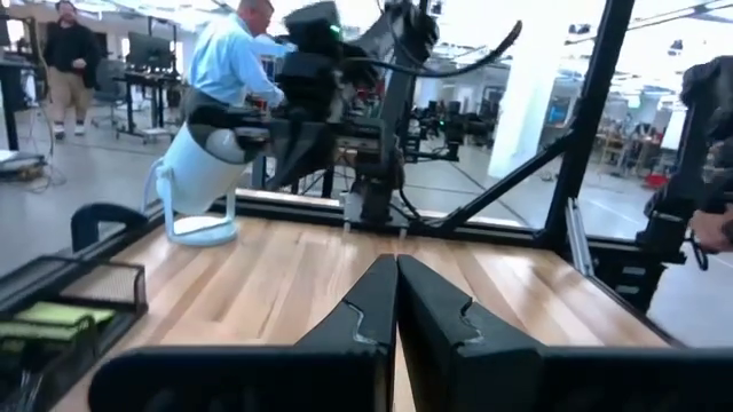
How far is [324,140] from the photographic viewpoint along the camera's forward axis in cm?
43.6

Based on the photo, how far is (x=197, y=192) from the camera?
54.5 cm

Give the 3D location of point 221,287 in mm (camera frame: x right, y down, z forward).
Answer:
(-183, 98, 460)

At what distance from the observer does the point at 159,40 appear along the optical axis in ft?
14.373

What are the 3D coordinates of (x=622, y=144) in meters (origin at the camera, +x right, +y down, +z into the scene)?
(3.149, -0.796, 4.564)

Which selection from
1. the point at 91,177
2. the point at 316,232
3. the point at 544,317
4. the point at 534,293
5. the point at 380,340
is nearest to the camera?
the point at 380,340

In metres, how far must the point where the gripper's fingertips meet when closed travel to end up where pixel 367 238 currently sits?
0.574

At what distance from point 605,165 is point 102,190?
18.186 ft

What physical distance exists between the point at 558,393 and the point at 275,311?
422 millimetres

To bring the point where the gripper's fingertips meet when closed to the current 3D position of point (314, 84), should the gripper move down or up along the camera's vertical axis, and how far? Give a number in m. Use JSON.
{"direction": "up", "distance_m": 0.158}

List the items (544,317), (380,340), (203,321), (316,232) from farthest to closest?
(316,232)
(544,317)
(203,321)
(380,340)

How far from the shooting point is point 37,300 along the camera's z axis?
0.368 metres

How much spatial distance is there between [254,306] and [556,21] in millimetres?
4669

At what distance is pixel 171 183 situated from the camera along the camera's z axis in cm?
53.8

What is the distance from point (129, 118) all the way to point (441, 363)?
562.0 cm

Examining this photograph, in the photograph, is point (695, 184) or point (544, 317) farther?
point (695, 184)

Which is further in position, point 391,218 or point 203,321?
point 391,218

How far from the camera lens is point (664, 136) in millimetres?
4424

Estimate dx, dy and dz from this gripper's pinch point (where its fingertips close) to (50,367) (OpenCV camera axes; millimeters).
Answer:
(-246, 99, 163)

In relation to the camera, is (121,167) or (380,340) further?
(121,167)

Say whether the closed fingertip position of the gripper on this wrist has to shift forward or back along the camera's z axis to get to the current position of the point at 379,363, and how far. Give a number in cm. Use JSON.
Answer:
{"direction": "back", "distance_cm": 7.4}

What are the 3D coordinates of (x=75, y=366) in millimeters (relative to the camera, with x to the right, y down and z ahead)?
(-236, 127, 294)

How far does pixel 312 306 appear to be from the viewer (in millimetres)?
447

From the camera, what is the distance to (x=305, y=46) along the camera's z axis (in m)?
0.417

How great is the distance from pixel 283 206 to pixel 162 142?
488.5 cm

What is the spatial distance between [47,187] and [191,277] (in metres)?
3.651

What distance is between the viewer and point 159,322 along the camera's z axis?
382 mm
